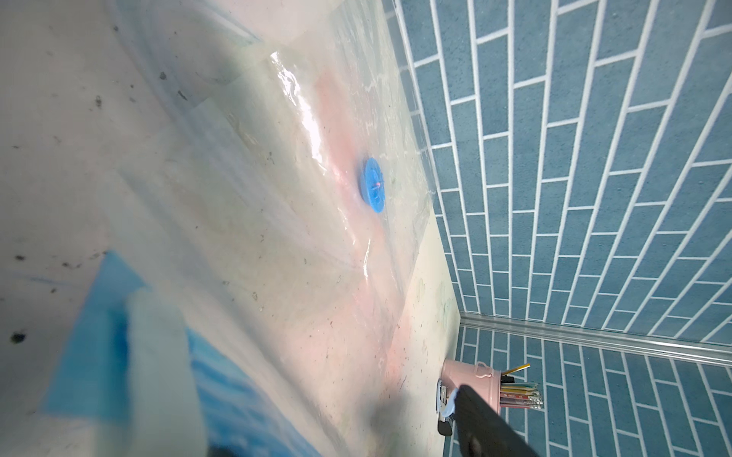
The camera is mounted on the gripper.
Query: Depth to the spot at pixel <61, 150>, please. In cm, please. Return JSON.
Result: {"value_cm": 8.7}
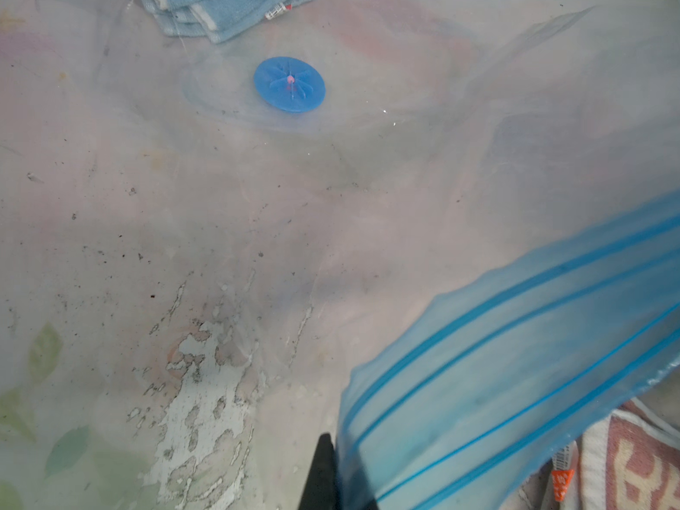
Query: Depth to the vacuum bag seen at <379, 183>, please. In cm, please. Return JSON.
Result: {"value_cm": 22.9}
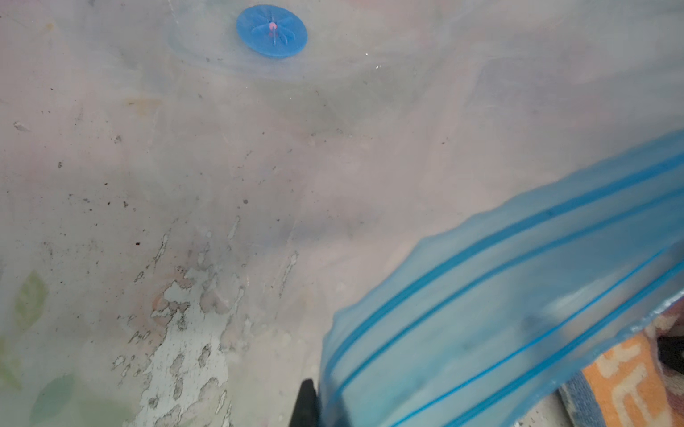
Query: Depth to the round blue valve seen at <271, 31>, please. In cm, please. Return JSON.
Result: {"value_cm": 23.0}
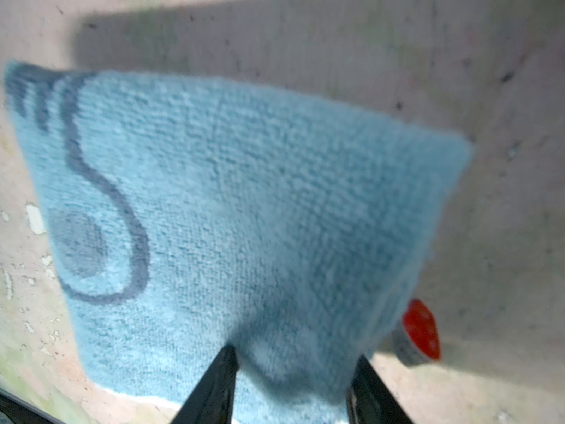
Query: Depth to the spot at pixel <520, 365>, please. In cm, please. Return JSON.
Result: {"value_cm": 7.9}
